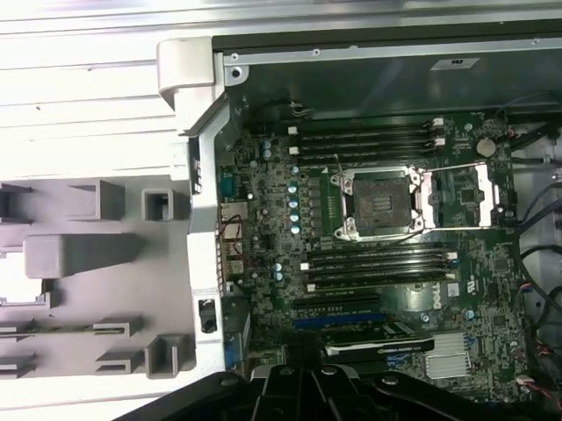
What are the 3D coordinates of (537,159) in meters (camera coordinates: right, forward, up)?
(0.287, 0.382, 0.063)

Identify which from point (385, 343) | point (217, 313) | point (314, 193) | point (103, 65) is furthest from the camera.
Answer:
point (103, 65)

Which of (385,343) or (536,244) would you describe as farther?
(536,244)

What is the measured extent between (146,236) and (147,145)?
99 millimetres

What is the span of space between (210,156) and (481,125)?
30.3 cm

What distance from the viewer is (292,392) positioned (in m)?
0.100

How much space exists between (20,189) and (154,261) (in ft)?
0.509

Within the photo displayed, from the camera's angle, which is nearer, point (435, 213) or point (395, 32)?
point (395, 32)

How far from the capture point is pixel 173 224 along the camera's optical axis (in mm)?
369

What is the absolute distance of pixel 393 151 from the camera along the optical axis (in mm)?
363

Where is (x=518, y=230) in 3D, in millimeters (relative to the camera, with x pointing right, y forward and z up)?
(239, 344, -15)

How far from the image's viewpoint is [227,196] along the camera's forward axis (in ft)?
1.156

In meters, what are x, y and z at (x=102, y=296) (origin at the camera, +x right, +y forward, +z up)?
(-0.186, 0.363, -0.085)

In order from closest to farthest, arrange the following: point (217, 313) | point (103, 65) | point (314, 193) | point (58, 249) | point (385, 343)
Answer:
point (217, 313), point (58, 249), point (385, 343), point (314, 193), point (103, 65)

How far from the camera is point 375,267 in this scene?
1.175 ft

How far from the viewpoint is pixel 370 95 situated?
310 millimetres

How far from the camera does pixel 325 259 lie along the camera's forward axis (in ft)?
1.171

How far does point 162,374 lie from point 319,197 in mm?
229

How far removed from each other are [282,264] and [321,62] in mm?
204

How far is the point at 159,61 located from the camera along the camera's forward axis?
0.703 feet

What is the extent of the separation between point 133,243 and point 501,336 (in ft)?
1.307

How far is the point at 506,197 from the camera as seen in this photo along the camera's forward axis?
366mm

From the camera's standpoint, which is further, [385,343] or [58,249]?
[385,343]
